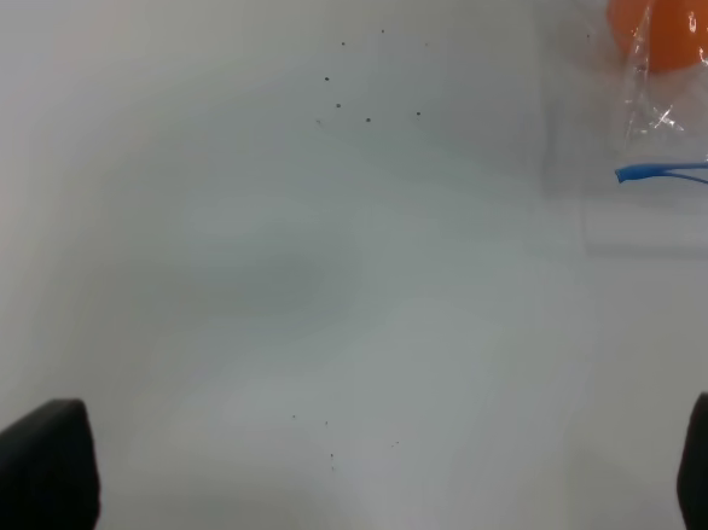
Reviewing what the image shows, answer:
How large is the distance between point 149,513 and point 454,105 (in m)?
0.306

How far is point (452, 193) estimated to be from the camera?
44.4cm

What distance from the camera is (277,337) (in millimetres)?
394

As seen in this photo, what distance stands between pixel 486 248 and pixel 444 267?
0.093 ft

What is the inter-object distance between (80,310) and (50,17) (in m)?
0.247

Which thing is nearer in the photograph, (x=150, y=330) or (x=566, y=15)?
(x=150, y=330)

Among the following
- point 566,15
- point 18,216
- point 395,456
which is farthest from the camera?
point 566,15

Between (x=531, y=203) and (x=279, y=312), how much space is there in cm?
16.4

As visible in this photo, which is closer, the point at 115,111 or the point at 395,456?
the point at 395,456

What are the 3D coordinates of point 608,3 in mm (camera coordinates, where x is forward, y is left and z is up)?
(532, -183, 189)

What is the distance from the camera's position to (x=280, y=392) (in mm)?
377

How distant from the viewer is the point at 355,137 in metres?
0.469

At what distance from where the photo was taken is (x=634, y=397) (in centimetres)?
37.4

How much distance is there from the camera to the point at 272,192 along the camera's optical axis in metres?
0.446

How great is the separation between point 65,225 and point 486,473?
27.4cm

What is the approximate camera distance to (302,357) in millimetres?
387

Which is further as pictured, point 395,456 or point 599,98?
point 599,98

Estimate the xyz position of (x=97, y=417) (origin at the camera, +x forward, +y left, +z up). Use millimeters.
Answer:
(372, 128, -76)

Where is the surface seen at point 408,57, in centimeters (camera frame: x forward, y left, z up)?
(50.7, -3.8, 14.3)

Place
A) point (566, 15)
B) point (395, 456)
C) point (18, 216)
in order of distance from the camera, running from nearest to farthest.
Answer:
point (395, 456), point (18, 216), point (566, 15)

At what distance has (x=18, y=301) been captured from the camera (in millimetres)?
407

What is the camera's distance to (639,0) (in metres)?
0.503

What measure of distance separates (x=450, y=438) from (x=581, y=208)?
0.166 metres
